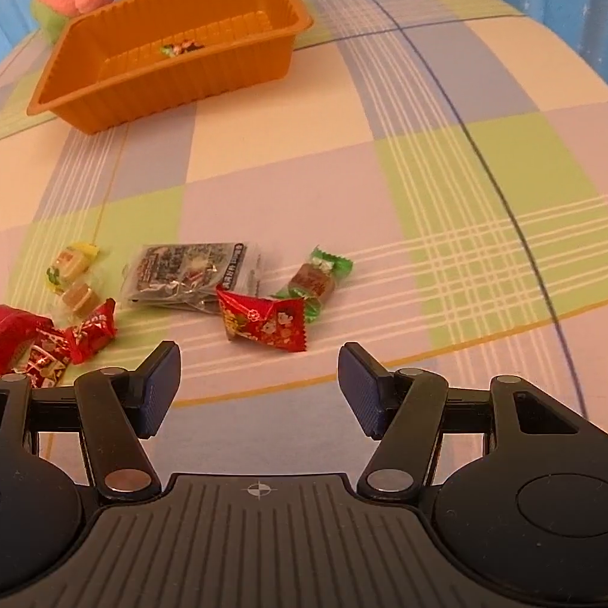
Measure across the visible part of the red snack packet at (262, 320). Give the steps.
Real span ≈ 4.2 cm
Opposite edges: (222, 316), (304, 325)
Span in the image = √((304 - 222)² + (325 - 316)²) = 82 px
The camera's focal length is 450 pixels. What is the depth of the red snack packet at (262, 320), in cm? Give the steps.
Depth = focal length · real span / span in the image = 450 · 4.2 / 82 = 23.0 cm
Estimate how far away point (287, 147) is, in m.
0.335
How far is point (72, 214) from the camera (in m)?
0.346
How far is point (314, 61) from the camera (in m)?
0.406
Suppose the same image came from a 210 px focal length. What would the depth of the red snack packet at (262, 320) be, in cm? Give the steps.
Depth = focal length · real span / span in the image = 210 · 4.2 / 82 = 10.8 cm
